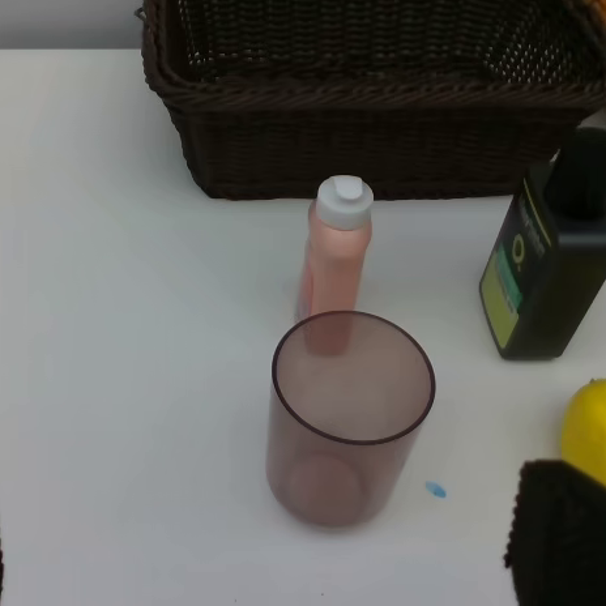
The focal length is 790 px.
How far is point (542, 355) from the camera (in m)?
0.47
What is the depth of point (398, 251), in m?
0.54
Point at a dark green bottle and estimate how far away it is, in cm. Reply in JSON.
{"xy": [550, 260], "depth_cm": 40.1}
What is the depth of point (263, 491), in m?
0.42
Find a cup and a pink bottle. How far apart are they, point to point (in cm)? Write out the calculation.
Cup: pixel (349, 417), depth ≈ 37.4 cm
Pink bottle: pixel (337, 260), depth ≈ 40.5 cm
Offset across the image ≈ 7.6 cm
Depth offset = 40.5 - 37.4 = 3.1 cm
Distance = √(offset across the image² + depth offset²) = √(7.6² + 3.1²) = 8.2 cm
